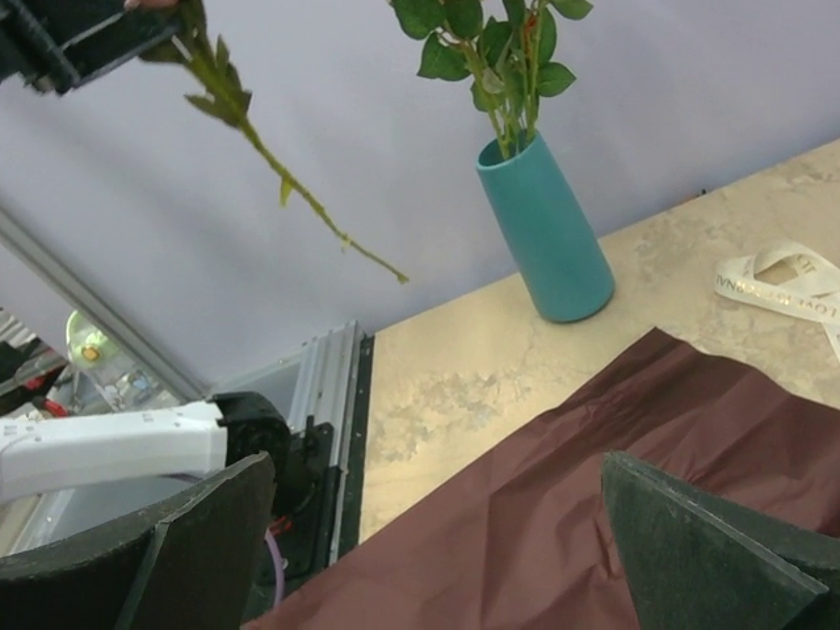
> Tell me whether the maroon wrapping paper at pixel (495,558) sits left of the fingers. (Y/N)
N
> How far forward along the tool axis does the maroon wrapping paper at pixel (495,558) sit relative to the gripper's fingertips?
14.5 cm
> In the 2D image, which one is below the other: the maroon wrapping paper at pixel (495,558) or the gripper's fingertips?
the maroon wrapping paper at pixel (495,558)
